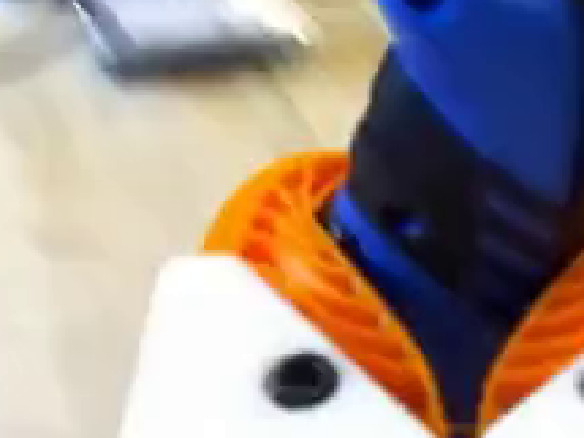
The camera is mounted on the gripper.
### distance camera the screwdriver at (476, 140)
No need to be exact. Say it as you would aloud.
Sixteen centimetres.

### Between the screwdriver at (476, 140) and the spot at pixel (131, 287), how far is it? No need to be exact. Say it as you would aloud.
Forty-six centimetres.

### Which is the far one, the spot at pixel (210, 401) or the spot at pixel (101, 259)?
The spot at pixel (101, 259).

